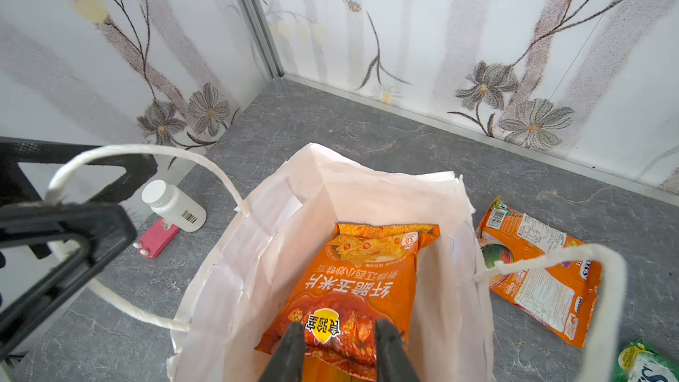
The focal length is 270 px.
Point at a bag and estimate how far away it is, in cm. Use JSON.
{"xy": [320, 191], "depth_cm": 25.3}
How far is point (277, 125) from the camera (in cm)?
60.2
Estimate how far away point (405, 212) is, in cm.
25.6
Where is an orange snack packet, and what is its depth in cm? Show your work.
Pixel: (357, 284)
Opposite edges: (326, 362), (366, 225)
Size in the image = √((366 - 326)² + (362 - 225)²) = 143 px
Physical size ≈ 13.4 cm
Depth = focal length × physical size / size in the image = 270 × 13.4 / 143 = 25.3 cm
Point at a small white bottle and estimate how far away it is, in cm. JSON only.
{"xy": [168, 201], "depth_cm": 42.4}
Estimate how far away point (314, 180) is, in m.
0.237
